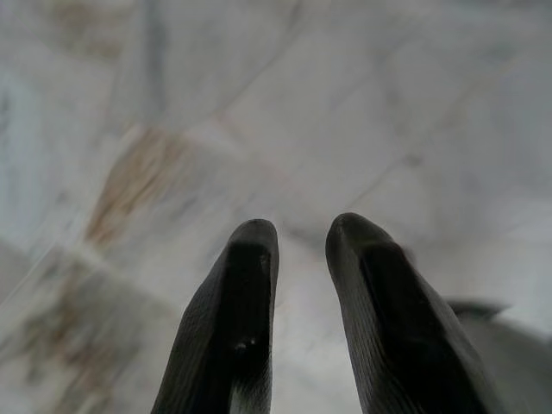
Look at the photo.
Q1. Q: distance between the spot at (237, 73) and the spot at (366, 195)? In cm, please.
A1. 38 centimeters

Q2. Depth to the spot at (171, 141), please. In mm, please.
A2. 765 millimeters

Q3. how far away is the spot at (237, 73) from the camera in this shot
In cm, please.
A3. 77 centimeters

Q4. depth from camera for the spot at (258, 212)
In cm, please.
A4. 71 centimeters

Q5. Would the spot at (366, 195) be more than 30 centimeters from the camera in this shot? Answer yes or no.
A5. yes

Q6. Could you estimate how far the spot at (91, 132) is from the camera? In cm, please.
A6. 79 centimeters

